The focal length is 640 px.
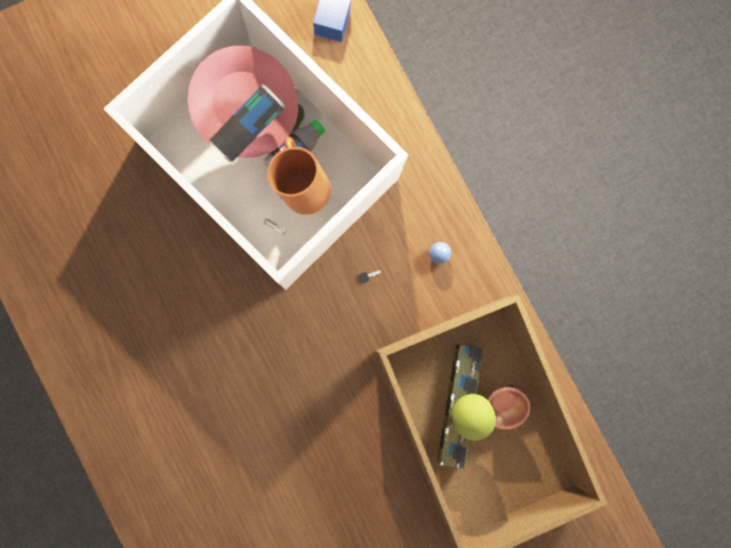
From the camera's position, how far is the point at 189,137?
1.22 m

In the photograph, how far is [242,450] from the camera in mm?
1173

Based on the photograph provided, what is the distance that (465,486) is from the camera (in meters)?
1.18

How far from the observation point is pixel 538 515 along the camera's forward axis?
112.2 centimetres

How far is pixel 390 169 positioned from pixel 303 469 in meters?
0.56

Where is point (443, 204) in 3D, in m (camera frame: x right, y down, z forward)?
(0.151, -0.133, 1.234)

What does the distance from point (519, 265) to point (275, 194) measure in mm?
1089

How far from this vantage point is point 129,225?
3.941 feet

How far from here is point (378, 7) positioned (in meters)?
2.13

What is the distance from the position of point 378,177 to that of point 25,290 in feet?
2.23

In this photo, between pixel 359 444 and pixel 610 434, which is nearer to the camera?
pixel 359 444

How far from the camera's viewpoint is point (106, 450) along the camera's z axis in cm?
116.1

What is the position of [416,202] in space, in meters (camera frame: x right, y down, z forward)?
(0.098, -0.137, 1.232)

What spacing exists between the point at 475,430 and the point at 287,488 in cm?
36.4

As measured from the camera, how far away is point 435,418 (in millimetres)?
1192

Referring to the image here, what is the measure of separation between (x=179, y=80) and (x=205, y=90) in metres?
0.07

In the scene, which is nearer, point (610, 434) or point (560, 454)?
point (560, 454)

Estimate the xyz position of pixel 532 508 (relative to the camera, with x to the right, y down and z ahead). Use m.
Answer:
(0.304, 0.425, 1.163)

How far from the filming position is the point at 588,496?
43.97 inches

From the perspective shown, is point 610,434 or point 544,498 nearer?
point 544,498

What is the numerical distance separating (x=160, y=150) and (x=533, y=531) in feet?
3.12
